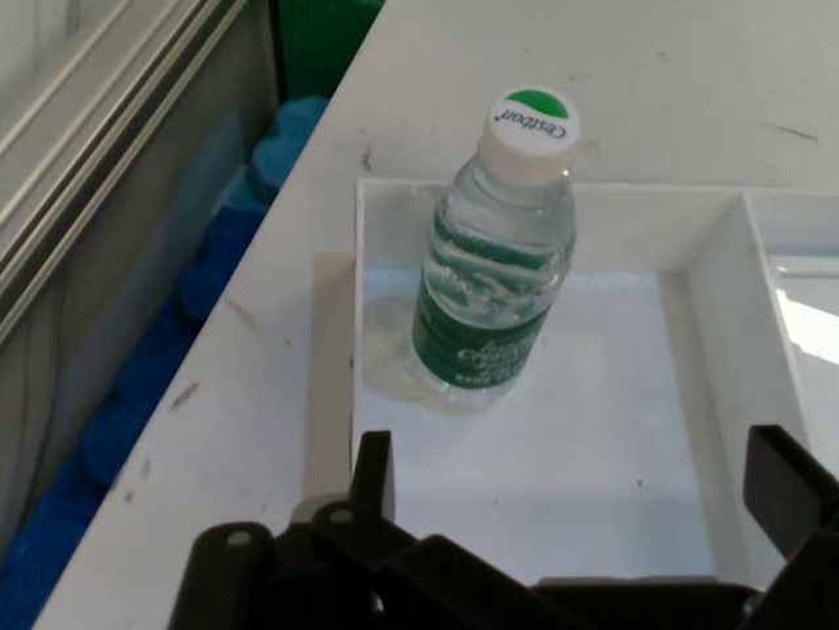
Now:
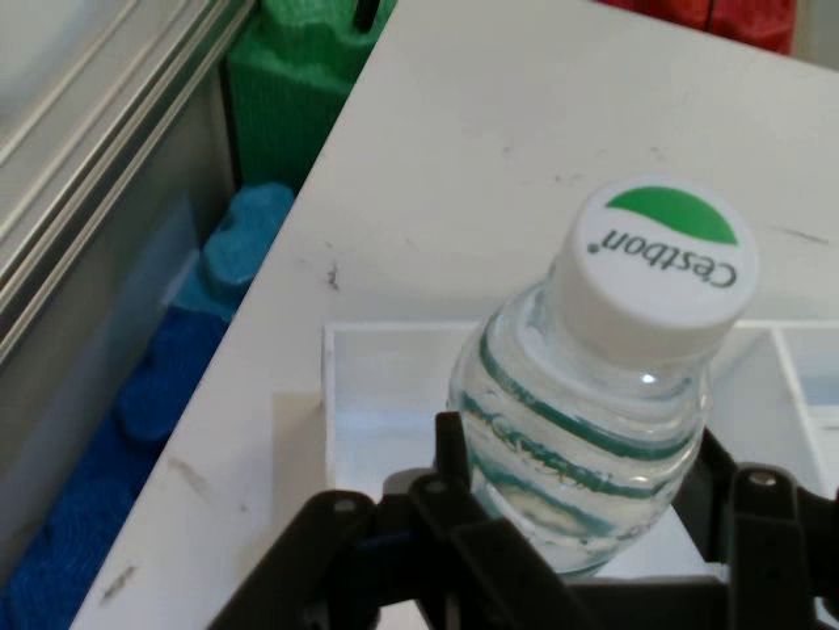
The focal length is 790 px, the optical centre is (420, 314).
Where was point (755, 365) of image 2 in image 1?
[730, 227]
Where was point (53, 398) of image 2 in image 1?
[117, 287]
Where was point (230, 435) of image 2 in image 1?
[276, 284]
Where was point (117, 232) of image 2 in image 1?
[173, 139]
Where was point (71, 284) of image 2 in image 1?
[133, 183]
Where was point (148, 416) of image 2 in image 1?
[203, 299]
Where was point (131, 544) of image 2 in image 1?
[196, 364]
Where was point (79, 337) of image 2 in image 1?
[140, 234]
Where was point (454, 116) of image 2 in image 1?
[480, 20]
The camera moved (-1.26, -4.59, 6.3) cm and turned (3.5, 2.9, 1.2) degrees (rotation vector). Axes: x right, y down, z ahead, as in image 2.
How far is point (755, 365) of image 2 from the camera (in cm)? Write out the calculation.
In image 1: (730, 227)
Lens distortion: small
Corrected for the turn = (730, 227) rotated by (-3.5, -2.9, -1.2) degrees = (682, 271)
Disparity in y = 271 - 365 = -94 px
Pixels from centre = 271 - 314 = -43 px
Depth = (focal length × move down - pixels from centre × move ahead) / disparity = (790 × (-4.59) - (-43) × 6.3) / (-94) = (-3626.1 - (-270.9)) / (-94) = -3355.2 / (-94) = 35.7 cm
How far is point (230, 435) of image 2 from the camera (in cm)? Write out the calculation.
In image 1: (276, 284)
Lens distortion: small
Corrected for the turn = (276, 284) rotated by (-3.5, -2.9, -1.2) degrees = (234, 336)
Disparity in y = 336 - 435 = -99 px
Pixels from centre = 336 - 314 = 22 px
Depth = (focal length × move down - pixels from centre × move ahead) / disparity = (790 × (-4.59) - 22 × 6.3) / (-99) = (-3626.1 - 138.6) / (-99) = -3764.7 / (-99) = 38.0 cm
